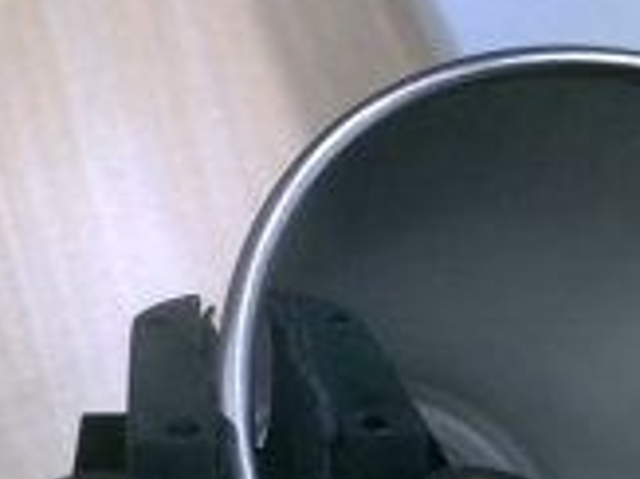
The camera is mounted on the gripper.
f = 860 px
Q1. How far is pixel (64, 245) from me, looking through this camera?
A) 45 centimetres
B) 10 centimetres
C) 21 centimetres
A1. C)

Q2. Is pixel (402, 441) less than 20 centimetres away from where the picture was taken?
A) No
B) Yes
A2. B)

Q3. How much distance lies between pixel (359, 418) and pixel (312, 335), point to point?
A) 3 centimetres
B) 2 centimetres
A3. B)

